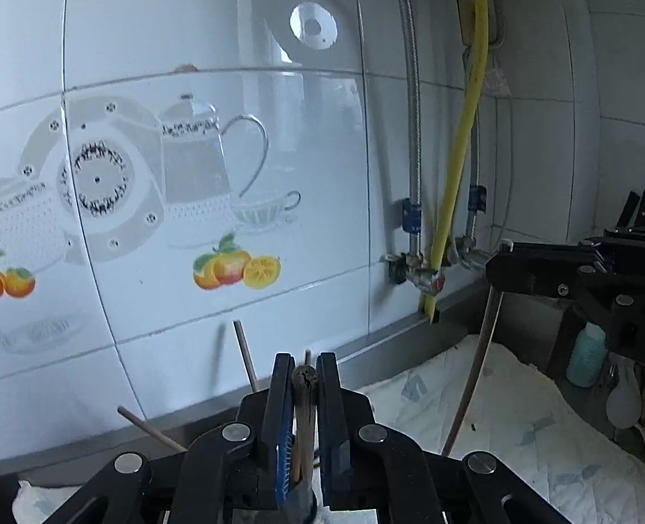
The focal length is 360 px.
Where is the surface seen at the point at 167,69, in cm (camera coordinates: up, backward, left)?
(17.9, -27.1, 14.1)

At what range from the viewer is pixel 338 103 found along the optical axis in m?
0.386

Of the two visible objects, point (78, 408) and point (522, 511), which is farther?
point (78, 408)

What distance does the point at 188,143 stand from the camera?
30.5cm

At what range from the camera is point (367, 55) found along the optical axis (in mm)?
388

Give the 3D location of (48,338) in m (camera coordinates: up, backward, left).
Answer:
(-0.074, -0.268, 0.269)

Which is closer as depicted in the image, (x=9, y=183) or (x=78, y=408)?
(x=9, y=183)

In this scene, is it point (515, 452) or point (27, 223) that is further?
point (515, 452)

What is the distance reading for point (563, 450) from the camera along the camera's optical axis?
37.3 cm

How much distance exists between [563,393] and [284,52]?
0.677 meters

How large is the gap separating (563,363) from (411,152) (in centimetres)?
49.8

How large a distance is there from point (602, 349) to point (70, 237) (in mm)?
767

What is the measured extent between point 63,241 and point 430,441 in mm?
508

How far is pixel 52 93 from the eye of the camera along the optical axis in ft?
0.708

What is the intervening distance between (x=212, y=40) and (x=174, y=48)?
0.127 ft

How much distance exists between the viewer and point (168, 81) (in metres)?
0.276

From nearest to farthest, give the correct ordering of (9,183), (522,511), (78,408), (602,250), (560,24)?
(522,511)
(602,250)
(9,183)
(78,408)
(560,24)

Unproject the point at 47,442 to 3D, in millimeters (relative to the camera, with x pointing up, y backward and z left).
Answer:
(-209, -280, 318)

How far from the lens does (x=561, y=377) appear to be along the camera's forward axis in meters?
0.536

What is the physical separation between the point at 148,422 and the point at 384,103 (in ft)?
1.605

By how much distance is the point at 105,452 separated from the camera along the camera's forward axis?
30.0 centimetres

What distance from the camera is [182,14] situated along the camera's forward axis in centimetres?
25.9

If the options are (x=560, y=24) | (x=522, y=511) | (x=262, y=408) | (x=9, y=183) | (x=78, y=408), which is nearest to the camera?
(x=522, y=511)
